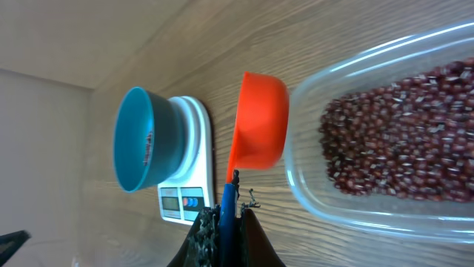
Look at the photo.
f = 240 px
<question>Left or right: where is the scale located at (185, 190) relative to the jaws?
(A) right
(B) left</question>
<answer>(B)</answer>
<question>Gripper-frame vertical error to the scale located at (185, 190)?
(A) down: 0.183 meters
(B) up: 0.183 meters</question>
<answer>(A)</answer>
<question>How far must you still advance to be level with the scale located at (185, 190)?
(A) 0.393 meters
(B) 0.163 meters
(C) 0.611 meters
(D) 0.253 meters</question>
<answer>(D)</answer>
